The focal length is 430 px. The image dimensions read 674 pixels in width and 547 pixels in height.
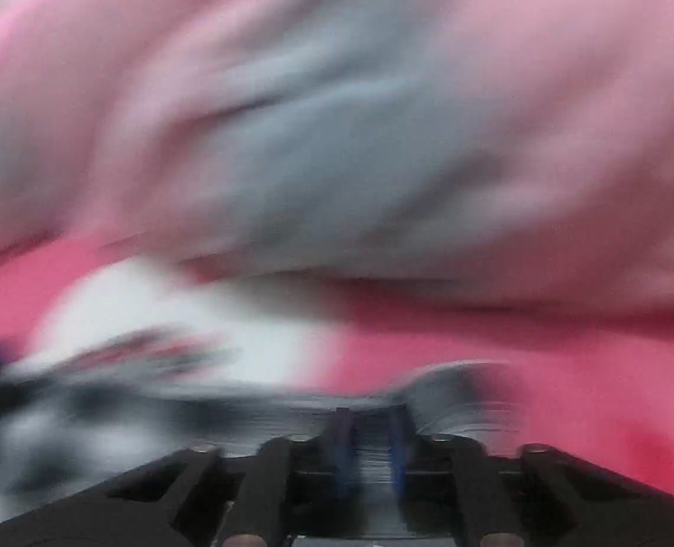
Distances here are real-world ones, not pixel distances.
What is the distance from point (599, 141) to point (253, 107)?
0.14m

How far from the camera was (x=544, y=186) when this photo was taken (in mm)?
134

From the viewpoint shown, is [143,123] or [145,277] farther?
[145,277]

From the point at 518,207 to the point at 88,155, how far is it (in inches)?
11.90

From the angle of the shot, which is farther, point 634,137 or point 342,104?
point 342,104

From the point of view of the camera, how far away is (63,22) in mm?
241

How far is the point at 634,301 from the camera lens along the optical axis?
0.516 ft

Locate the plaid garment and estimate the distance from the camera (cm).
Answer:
[83, 428], 17.8 cm

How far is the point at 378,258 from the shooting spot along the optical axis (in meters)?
0.17

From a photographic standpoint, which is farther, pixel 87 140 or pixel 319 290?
pixel 87 140

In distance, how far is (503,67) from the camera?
13.1cm

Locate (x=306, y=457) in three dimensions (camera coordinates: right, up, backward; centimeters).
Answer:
(-0.7, -4.2, -9.4)

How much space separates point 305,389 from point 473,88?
0.14 metres

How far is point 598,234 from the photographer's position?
0.453 ft

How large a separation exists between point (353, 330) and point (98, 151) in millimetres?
237

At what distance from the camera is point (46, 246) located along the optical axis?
0.34 metres

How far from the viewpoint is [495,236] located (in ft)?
0.48

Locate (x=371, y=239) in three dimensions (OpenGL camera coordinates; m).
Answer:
(0.013, 0.013, -0.163)
